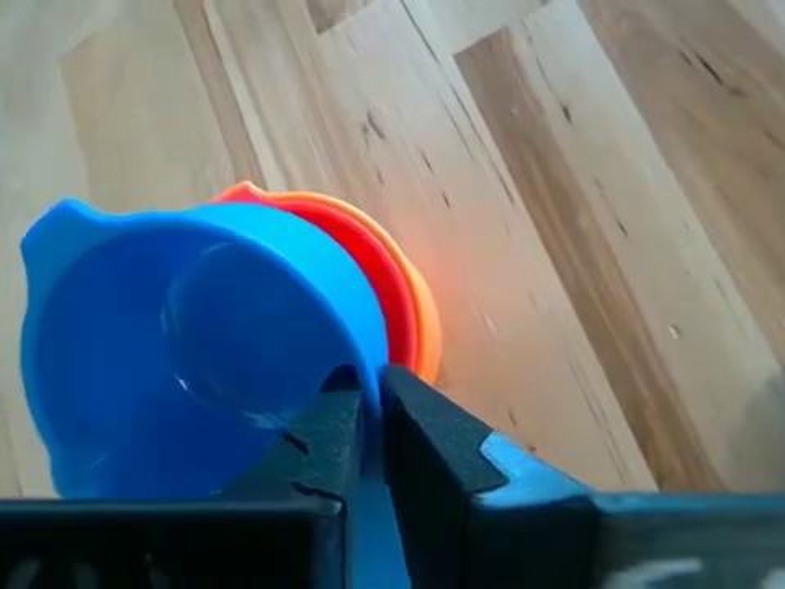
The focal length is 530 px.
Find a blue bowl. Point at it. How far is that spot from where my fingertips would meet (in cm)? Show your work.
Where the fingertips would meet: at (375, 386), depth: about 10.9 cm
Blue bowl: at (203, 308), depth: about 13.7 cm
Forward = object depth - fingertip depth = 13.7 - 10.9 = 2.8 cm
Right of the fingertips: about -4.2 cm
Down from the fingertips: about -1.5 cm
Straight-line distance = sqrt(forward^2 + right^2 + down^2) = sqrt(2.8^2 + (-4.2)^2 + (-1.5)^2) = 5.3 cm
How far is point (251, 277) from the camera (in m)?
0.130
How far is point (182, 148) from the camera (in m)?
0.244
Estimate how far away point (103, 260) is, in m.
0.110
